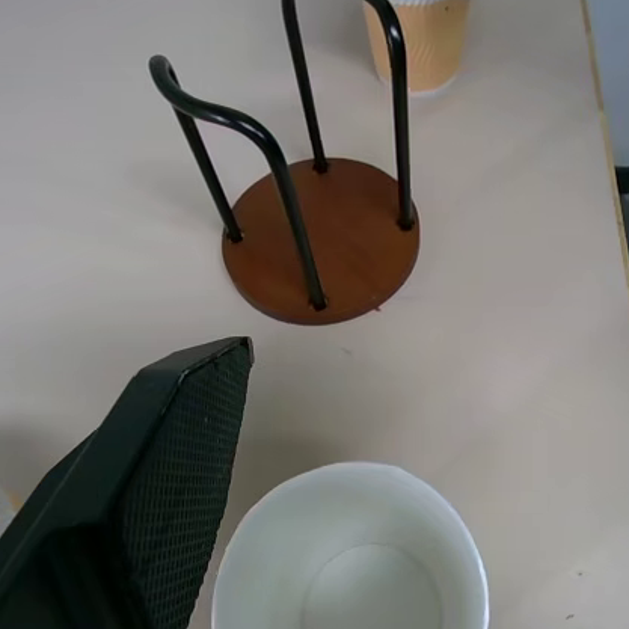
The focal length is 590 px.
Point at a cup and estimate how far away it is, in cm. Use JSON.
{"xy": [350, 569], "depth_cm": 24.1}
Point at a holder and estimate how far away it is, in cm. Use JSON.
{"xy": [334, 219], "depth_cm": 32.0}
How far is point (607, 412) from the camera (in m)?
0.27
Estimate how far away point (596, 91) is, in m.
0.37
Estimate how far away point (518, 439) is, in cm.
26.5
